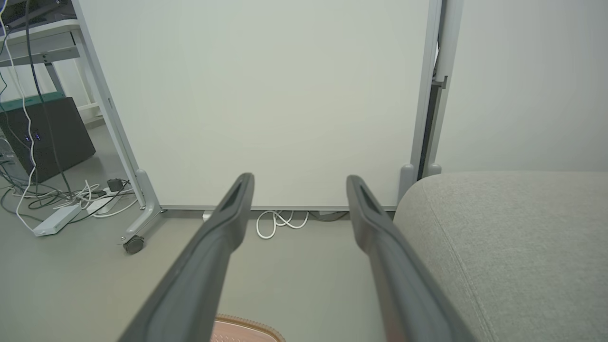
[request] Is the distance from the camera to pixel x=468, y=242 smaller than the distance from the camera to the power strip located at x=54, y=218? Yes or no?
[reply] yes
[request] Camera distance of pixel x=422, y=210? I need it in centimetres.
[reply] 40.2 cm
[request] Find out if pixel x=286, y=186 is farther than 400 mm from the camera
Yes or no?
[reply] yes
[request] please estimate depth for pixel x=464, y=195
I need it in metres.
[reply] 0.379 m
